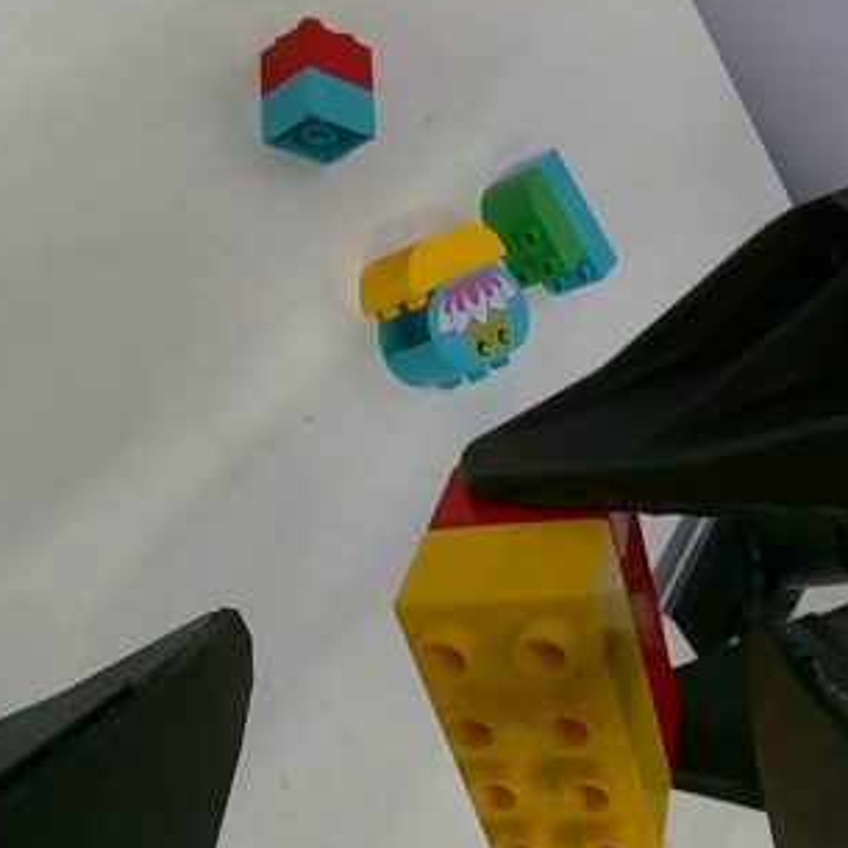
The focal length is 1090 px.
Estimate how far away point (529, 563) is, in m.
0.167
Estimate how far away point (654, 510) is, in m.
0.168
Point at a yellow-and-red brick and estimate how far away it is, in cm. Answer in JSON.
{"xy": [532, 696], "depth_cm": 17.0}
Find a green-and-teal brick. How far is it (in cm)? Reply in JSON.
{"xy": [549, 221], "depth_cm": 50.1}
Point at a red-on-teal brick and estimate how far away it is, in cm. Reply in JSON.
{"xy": [315, 87], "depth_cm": 40.5}
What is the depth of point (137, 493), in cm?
36.4
